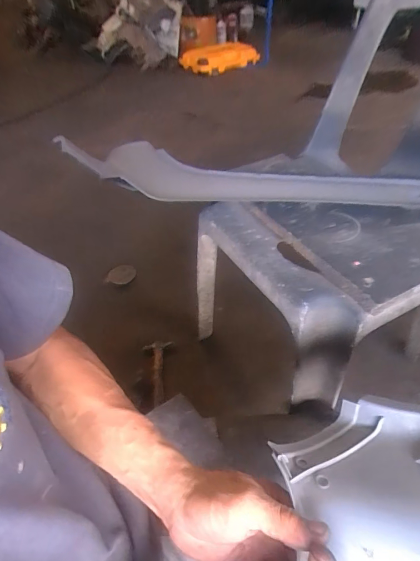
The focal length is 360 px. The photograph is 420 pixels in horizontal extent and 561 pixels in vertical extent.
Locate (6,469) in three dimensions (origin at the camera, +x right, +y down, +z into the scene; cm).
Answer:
(-13.3, 12.3, 23.4)

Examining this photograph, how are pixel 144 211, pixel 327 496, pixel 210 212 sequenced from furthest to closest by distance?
pixel 144 211 → pixel 210 212 → pixel 327 496

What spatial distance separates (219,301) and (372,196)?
53.4 cm

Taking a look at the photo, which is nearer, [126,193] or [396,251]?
[396,251]

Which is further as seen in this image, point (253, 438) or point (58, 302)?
point (253, 438)

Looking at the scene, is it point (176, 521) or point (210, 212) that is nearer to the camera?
point (176, 521)

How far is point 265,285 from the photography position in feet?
1.666

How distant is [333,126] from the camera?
68.5 cm

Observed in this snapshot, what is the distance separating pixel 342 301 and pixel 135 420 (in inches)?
11.22

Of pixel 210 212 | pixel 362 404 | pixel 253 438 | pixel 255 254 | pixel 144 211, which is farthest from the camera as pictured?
pixel 144 211

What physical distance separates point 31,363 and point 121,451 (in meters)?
0.126

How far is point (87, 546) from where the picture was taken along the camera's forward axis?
299 mm

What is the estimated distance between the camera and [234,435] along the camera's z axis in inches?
17.83

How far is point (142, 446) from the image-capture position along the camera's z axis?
1.012 feet

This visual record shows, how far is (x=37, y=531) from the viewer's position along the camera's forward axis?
0.251 m

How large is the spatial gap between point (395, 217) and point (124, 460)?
484mm

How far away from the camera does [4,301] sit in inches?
11.76

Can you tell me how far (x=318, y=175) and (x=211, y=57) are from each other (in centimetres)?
216.7

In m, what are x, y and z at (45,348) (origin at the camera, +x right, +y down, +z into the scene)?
(-0.158, 0.066, 0.346)

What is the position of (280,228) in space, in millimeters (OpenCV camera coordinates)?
(107, -78, 541)

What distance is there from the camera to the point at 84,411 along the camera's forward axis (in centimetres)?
32.9

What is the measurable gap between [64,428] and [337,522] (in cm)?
24.5

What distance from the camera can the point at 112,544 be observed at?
0.326 m
